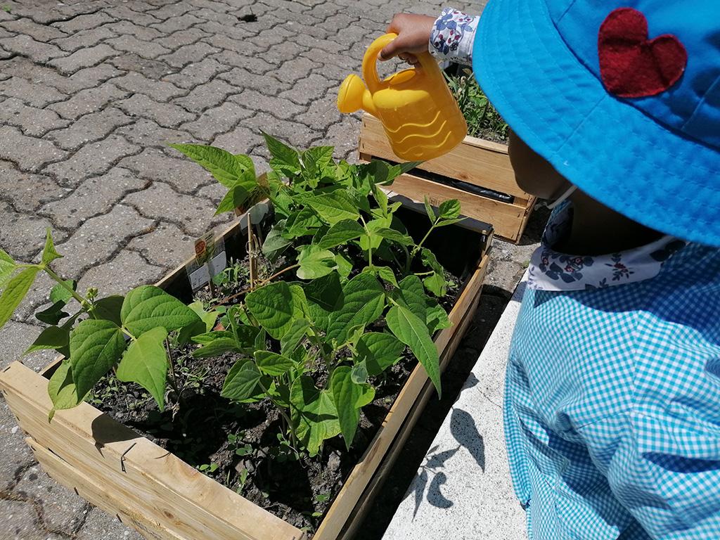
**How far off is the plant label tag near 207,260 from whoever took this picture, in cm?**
~106.8 cm

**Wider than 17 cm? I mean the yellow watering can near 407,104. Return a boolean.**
false

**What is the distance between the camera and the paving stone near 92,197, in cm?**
~155.3 cm

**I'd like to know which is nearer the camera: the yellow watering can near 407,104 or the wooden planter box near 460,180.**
the yellow watering can

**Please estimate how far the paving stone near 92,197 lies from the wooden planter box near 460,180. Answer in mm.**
~663 mm

